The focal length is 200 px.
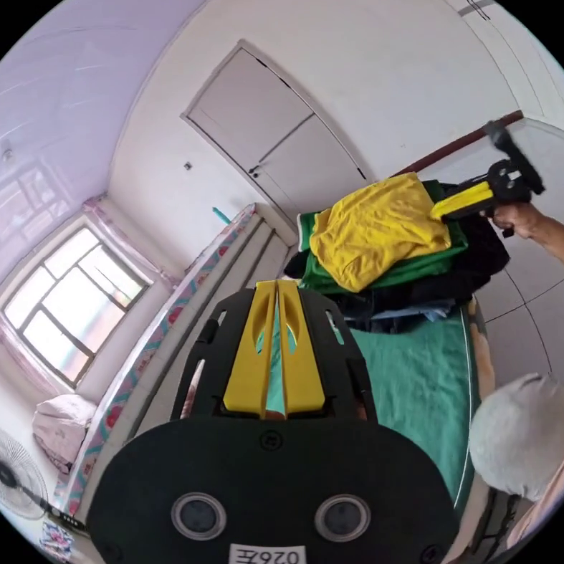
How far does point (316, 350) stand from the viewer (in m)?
0.081

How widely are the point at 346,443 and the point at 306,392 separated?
0.024m

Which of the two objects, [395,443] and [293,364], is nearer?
[395,443]

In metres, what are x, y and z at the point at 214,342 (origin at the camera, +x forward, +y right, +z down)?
(0.082, -0.029, 0.026)

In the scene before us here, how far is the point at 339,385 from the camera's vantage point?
0.220 ft

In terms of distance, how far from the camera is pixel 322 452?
4.2cm

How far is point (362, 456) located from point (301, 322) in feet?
0.206

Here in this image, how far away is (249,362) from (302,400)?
25mm

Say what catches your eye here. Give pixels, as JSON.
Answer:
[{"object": "green bed cover", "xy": [418, 380]}]

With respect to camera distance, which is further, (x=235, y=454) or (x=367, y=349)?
(x=367, y=349)

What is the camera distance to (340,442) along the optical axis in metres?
0.044

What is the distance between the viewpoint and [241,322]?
0.093 m

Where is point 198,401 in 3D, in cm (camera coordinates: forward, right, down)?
(5.9, -2.9, 4.1)

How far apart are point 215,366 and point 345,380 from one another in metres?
0.051

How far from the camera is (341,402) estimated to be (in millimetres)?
62

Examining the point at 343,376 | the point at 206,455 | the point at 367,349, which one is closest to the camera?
the point at 206,455

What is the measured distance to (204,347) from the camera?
8.0 centimetres

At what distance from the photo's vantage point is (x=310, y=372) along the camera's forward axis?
7.2cm
